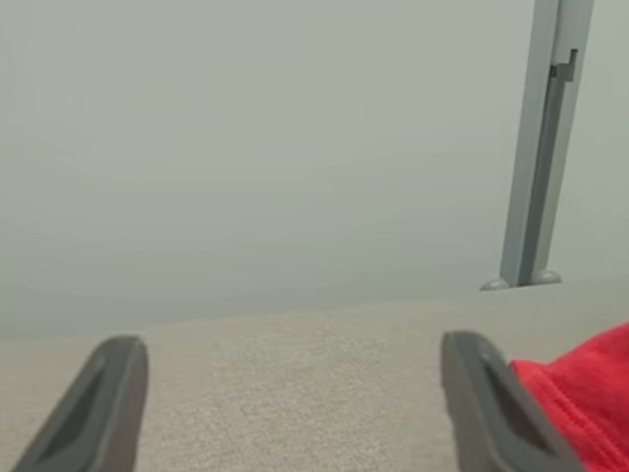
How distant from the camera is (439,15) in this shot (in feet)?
2.50

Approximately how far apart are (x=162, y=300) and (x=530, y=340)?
16.99 inches

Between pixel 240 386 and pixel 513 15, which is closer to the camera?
pixel 240 386

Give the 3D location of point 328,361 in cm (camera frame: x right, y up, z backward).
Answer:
(0.8, -7.2, -41.8)

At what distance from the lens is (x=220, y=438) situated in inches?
13.64

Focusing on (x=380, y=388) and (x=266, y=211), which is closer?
(x=380, y=388)

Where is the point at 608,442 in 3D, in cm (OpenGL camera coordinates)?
(11.4, -8.0, -28.0)

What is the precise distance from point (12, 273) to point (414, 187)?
42.0 centimetres

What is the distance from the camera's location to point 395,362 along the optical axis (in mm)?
417

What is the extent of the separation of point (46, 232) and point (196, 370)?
0.36m

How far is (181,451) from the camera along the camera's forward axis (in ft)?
1.10

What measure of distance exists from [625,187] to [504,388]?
880 mm

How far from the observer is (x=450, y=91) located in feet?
2.59

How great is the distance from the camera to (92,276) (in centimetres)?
73.2

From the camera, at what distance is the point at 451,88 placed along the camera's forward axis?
790 millimetres

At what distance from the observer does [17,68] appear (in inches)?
25.85

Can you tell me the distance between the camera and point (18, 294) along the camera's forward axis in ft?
2.34

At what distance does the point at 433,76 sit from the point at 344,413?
1.626 ft

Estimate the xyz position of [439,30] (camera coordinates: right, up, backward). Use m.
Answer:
(0.126, 0.205, -0.767)

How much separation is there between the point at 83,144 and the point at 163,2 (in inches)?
5.80

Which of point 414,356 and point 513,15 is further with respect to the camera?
point 513,15
